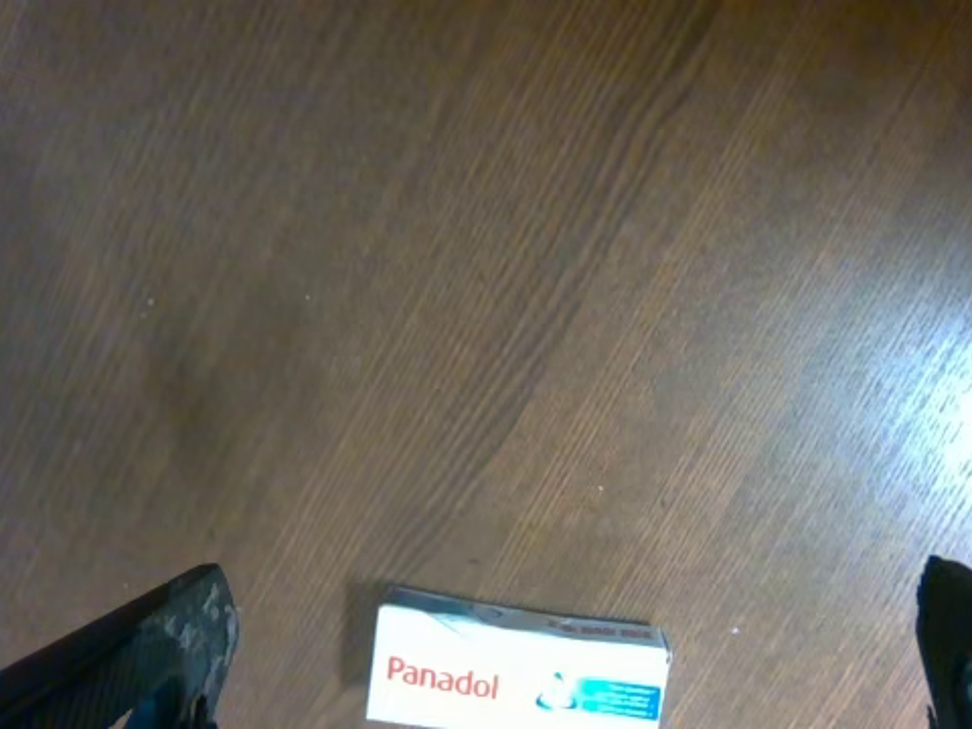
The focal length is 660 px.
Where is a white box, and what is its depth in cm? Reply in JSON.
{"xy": [482, 665], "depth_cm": 26.7}
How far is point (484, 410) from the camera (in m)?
0.292
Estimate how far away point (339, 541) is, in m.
0.299
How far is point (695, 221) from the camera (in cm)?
28.3
